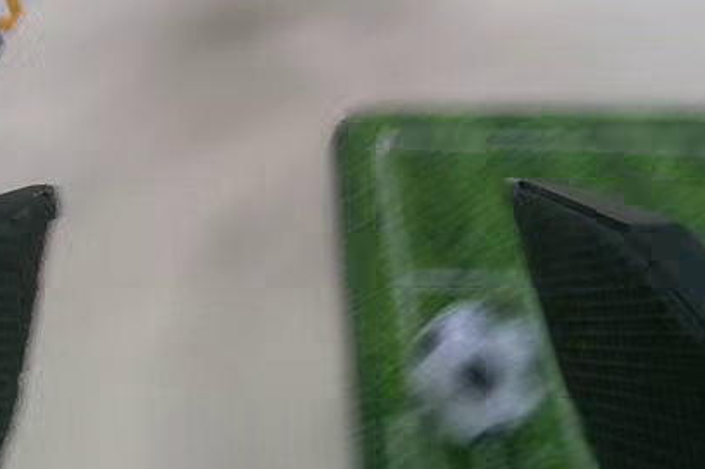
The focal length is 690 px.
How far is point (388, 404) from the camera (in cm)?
13.0
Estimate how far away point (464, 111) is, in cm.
19.1
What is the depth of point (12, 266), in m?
0.085
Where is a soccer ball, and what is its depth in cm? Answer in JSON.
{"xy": [474, 375], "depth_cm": 13.1}
